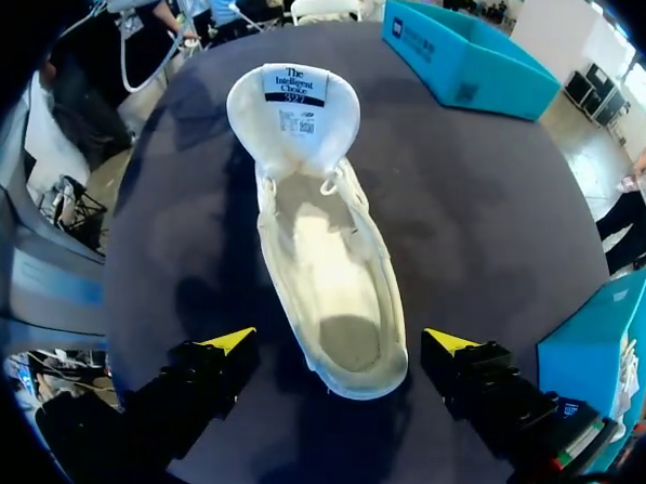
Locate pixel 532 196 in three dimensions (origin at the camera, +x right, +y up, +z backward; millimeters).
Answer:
(331, 78, -242)

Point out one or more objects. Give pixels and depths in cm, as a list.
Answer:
- shoe (324,249): 21.9 cm

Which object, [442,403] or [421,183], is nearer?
[442,403]

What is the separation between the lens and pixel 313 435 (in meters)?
0.175

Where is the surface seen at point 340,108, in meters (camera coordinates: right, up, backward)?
(0.008, 0.073, -0.109)

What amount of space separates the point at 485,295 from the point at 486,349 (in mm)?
185

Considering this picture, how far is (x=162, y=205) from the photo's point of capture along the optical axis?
0.937 feet

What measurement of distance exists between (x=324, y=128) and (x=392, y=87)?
1.041 ft

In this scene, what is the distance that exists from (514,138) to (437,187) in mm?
254

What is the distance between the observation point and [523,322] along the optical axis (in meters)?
0.188

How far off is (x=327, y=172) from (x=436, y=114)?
28.9cm

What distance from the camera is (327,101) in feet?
0.357

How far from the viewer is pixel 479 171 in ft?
0.857

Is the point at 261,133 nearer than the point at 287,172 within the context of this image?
Yes

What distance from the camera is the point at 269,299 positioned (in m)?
0.228

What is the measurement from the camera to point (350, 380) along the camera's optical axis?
10.1cm

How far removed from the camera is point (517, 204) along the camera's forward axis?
0.240 meters

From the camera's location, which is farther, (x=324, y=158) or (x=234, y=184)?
(x=234, y=184)
